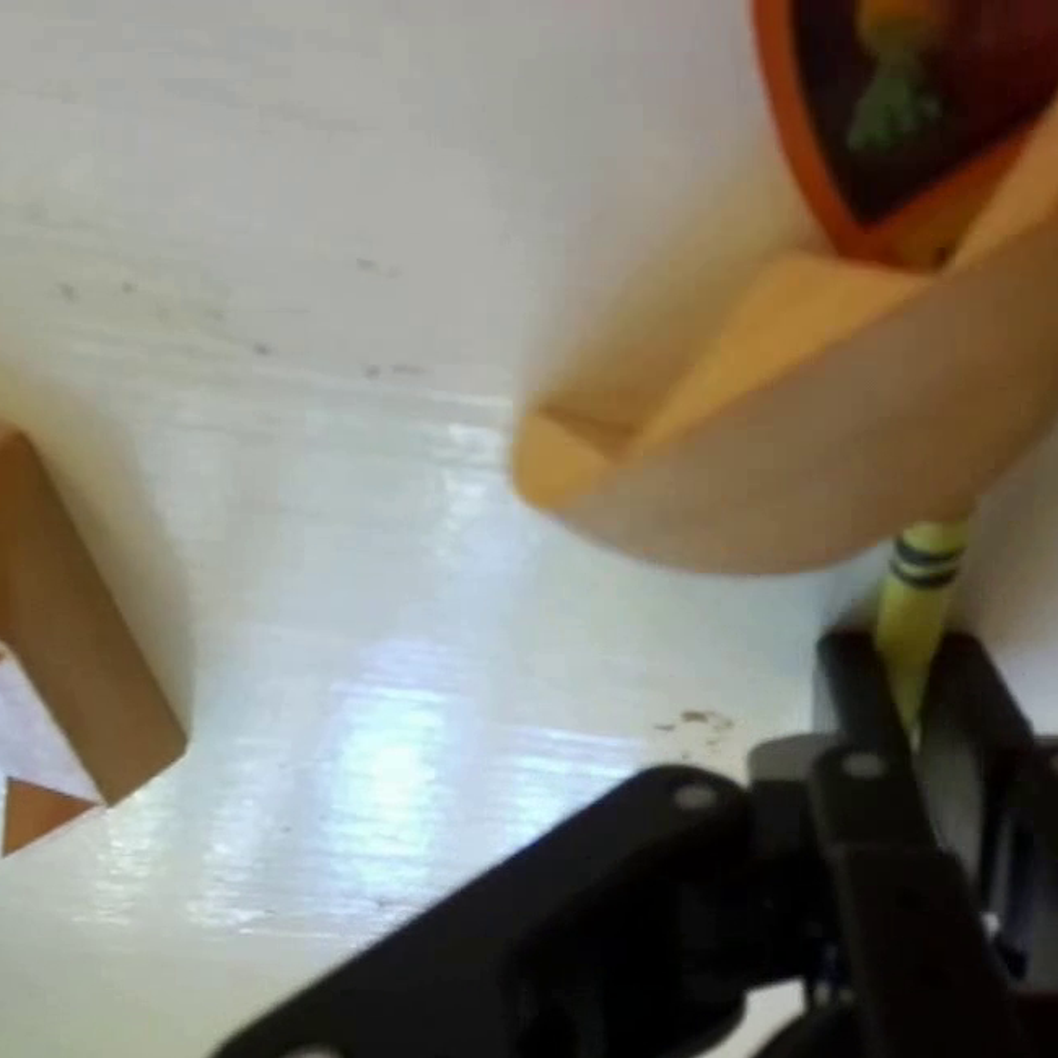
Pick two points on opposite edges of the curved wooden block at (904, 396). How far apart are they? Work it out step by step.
Real span ≈ 2.7 cm
Edge pixels: (814, 254), (972, 501)
Span in the image = sqrt((972 - 814)^2 + (501 - 254)^2) = 293 px
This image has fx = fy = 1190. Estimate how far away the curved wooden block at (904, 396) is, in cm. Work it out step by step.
Depth = focal length * real span / span in the image = 1190 * 2.7 / 293 = 11.0 cm
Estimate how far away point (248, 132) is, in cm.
11.4
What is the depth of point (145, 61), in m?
0.11
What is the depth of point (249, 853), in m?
0.21
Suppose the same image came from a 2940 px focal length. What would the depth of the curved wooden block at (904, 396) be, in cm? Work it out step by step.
Depth = focal length * real span / span in the image = 2940 * 2.7 / 293 = 27.1 cm
